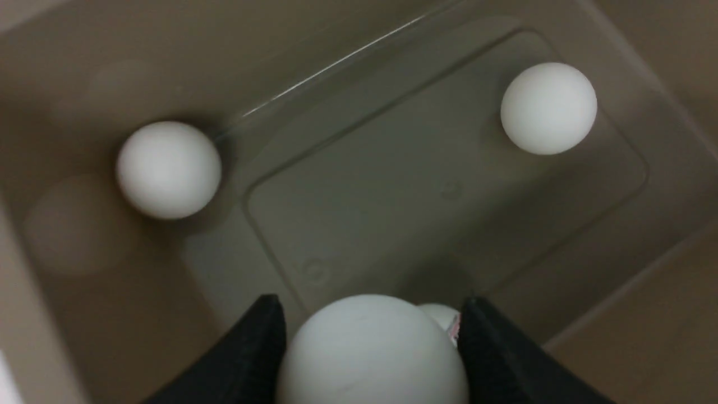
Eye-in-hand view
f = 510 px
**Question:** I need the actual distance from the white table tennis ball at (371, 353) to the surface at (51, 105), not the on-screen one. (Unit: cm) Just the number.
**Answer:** 16

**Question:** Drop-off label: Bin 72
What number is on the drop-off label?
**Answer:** The drop-off label says bin 72.

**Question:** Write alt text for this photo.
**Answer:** A gripper holds a white ball above an open container with more white balls inside.

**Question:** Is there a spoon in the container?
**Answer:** No, none is visible.

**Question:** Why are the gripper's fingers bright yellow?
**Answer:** The gripper's fingers are not yellow; they look black.

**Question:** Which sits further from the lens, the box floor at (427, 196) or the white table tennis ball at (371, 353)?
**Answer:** box floor

